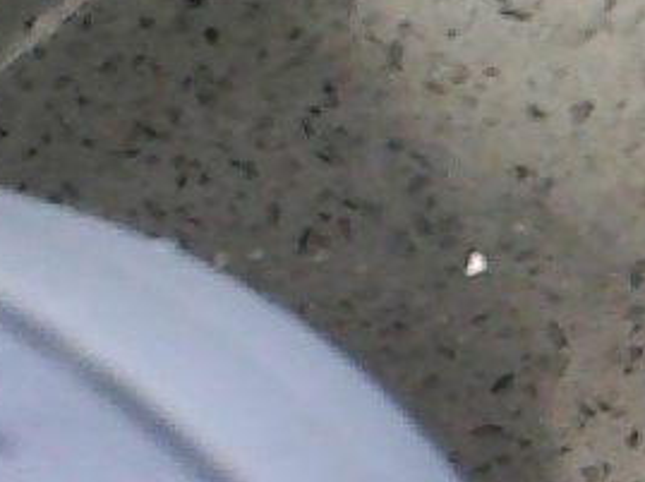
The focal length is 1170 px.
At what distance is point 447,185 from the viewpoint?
0.141 m

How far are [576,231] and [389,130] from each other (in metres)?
0.026

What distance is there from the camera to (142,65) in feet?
0.501

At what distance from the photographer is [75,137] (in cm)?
15.7

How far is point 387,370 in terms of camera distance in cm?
14.5

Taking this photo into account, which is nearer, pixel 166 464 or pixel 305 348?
pixel 305 348

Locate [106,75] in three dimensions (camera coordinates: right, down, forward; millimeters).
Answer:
(-26, -20, 155)

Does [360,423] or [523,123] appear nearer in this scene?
[360,423]

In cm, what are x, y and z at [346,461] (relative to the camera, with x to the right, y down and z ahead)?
(0.2, 1.5, 7.9)

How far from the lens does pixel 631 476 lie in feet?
0.451

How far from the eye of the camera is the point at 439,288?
0.467 feet

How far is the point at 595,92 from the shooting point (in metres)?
0.134

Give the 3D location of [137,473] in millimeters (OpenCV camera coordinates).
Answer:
(-23, 30, 154)

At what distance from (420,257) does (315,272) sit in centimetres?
1.4

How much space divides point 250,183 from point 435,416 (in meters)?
0.037

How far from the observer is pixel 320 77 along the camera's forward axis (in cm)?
14.5

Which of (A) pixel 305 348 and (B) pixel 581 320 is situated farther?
(B) pixel 581 320

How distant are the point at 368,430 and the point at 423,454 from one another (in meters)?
0.012

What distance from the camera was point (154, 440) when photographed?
15.1cm

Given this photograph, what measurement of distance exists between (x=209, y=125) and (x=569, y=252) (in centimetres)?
4.7
